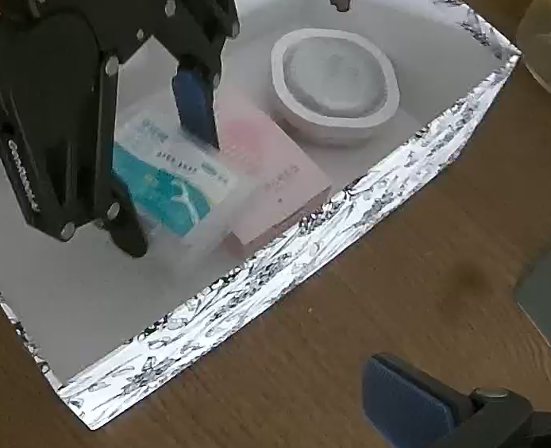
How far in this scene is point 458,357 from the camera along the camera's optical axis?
0.303 metres

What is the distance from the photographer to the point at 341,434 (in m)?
0.276

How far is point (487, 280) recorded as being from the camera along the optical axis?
0.327m

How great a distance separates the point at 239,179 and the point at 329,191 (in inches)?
2.70

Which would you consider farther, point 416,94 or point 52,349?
point 416,94

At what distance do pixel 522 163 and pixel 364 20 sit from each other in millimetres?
138

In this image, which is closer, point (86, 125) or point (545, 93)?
point (86, 125)

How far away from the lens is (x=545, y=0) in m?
0.382

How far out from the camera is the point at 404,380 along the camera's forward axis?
11.1cm

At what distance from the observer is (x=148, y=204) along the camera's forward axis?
0.265 m

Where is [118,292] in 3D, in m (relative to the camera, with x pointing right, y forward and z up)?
(-0.077, 0.291, -0.034)

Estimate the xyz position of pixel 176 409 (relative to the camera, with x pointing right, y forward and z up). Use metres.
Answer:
(-0.044, 0.270, -0.087)

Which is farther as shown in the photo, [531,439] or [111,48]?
[111,48]

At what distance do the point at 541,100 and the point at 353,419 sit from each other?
270 mm

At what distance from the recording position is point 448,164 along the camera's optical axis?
0.352 metres

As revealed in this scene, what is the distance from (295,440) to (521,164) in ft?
0.750

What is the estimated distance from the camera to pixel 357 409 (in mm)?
282
